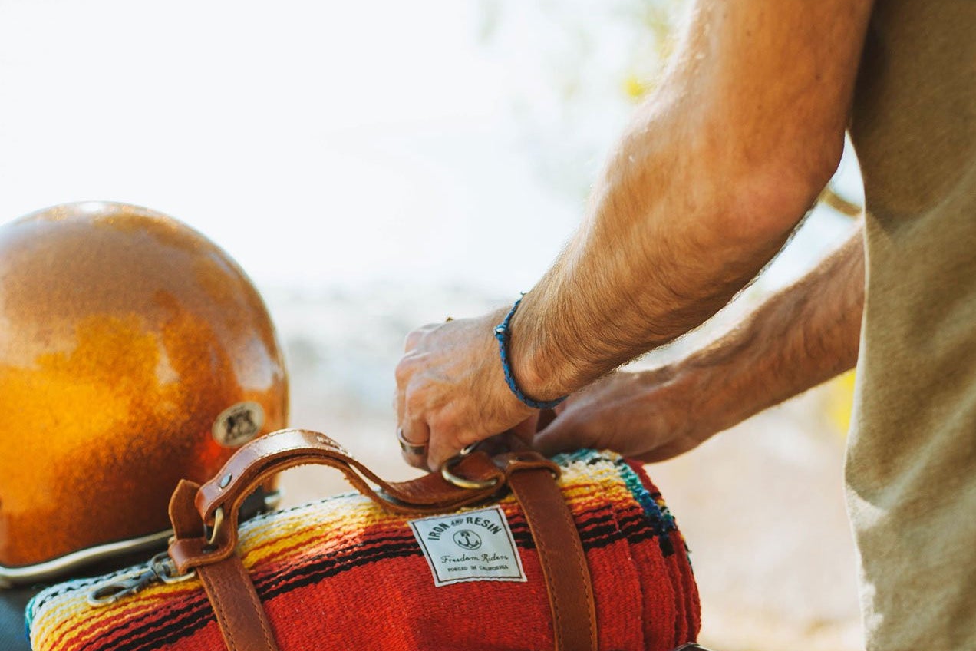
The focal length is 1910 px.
camera to the blue beaded bracelet distance pls
Round it. -> 1.3 metres
